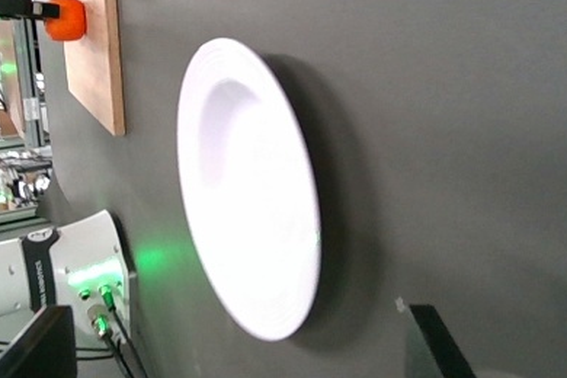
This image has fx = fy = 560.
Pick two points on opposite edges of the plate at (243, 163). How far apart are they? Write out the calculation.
Real size: about 21.0 cm
Edges: (218, 40), (278, 339)
Size in the image = sqrt((278 - 218)^2 + (339 - 40)^2) = 305 px
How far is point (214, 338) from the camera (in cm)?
58.5
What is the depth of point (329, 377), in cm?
39.5
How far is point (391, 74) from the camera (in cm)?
29.9
